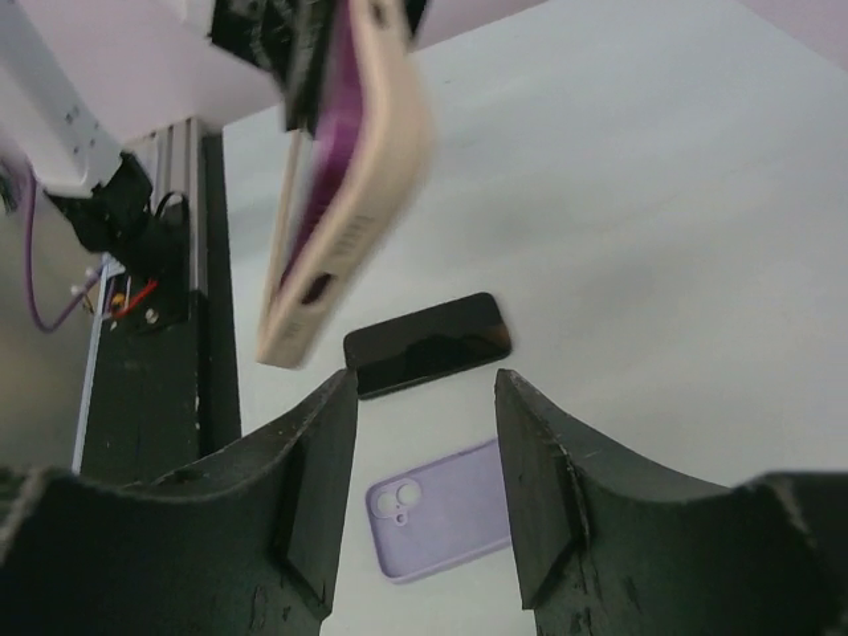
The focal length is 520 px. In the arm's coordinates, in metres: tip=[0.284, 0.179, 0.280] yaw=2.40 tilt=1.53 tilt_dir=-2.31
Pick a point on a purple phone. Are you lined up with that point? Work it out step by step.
Purple phone: pixel (325, 158)
Spot straight below the gripper: (425, 379)
Offset right in the image ~ -0.001 m
Offset up in the image ~ -0.001 m
Image right, in the arm's axes = (cos(yaw), sin(yaw)) = (cos(2.40), sin(2.40)) = (-0.737, 0.675)
Image up, in the arm's axes = (-sin(yaw), cos(yaw)) = (-0.675, -0.737)
Move = offset right * image right + offset up * image up = -0.001 * (-0.737, 0.675) + (-0.001) * (-0.675, -0.737) = (0.001, 0.000) m
Goal = tip + move = (0.284, 0.179) + (0.001, 0.000) = (0.285, 0.179) m
Length of the move = sqrt(0.001**2 + 0.000**2) = 0.001 m
Lined up (within 0.02 m)? 0.001 < 0.02, so yes
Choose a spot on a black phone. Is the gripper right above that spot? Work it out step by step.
Black phone: pixel (455, 337)
Spot straight below the gripper: (425, 379)
Offset right in the image ~ -0.026 m, ignoring height (the point only appears right of the landing spot because of the viewpoint)
Offset up in the image ~ 0.189 m
Image right, in the arm's axes = (cos(yaw), sin(yaw)) = (cos(2.40), sin(2.40)) = (-0.737, 0.675)
Image up, in the arm's axes = (-sin(yaw), cos(yaw)) = (-0.675, -0.737)
Move = offset right * image right + offset up * image up = -0.026 * (-0.737, 0.675) + 0.189 * (-0.675, -0.737) = (-0.108, -0.157) m
Goal = tip + move = (0.284, 0.179) + (-0.108, -0.157) = (0.176, 0.022) m
Length of the move = sqrt((-0.108)**2 + (-0.157)**2) = 0.191 m
Lined up (within 0.02 m)? 0.191 >= 0.02, so no
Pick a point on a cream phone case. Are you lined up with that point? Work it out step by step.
Cream phone case: pixel (392, 151)
Spot straight below the gripper: (425, 379)
Offset right in the image ~ 0.011 m, ignoring height (the point only appears left of the landing spot because of the viewpoint)
Offset up in the image ~ 0.000 m
Image right, in the arm's axes = (cos(yaw), sin(yaw)) = (cos(2.40), sin(2.40)) = (-0.737, 0.675)
Image up, in the arm's axes = (-sin(yaw), cos(yaw)) = (-0.675, -0.737)
Move = offset right * image right + offset up * image up = 0.011 * (-0.737, 0.675) + 0.000 * (-0.675, -0.737) = (-0.008, 0.007) m
Goal = tip + move = (0.284, 0.179) + (-0.008, 0.007) = (0.276, 0.186) m
Length of the move = sqrt((-0.008)**2 + 0.007**2) = 0.011 m
Lined up (within 0.02 m)? 0.011 < 0.02, so yes
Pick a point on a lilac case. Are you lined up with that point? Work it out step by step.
Lilac case: pixel (428, 533)
Spot straight below the gripper: (425, 379)
Offset right in the image ~ -0.053 m
Offset up in the image ~ 0.026 m, ignoring height (the point only appears below the landing spot because of the viewpoint)
Image right, in the arm's axes = (cos(yaw), sin(yaw)) = (cos(2.40), sin(2.40)) = (-0.737, 0.675)
Image up, in the arm's axes = (-sin(yaw), cos(yaw)) = (-0.675, -0.737)
Move = offset right * image right + offset up * image up = -0.053 * (-0.737, 0.675) + 0.026 * (-0.675, -0.737) = (0.022, -0.055) m
Goal = tip + move = (0.284, 0.179) + (0.022, -0.055) = (0.306, 0.124) m
Length of the move = sqrt(0.022**2 + (-0.055)**2) = 0.059 m
Lined up (within 0.02 m)? 0.059 >= 0.02, so no
